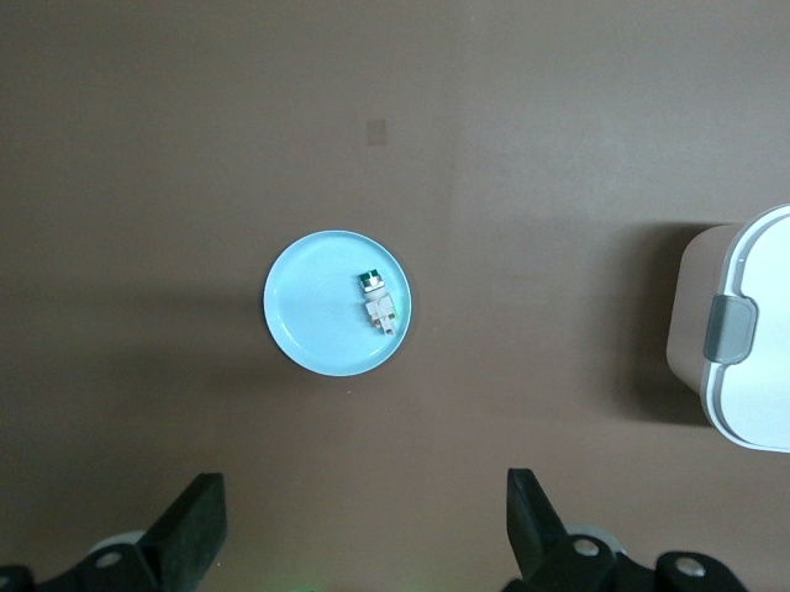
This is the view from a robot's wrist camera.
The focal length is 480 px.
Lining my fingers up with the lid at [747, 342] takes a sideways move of 34 centimetres right.
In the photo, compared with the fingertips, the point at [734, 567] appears lower.
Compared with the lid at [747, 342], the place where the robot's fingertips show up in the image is lower.
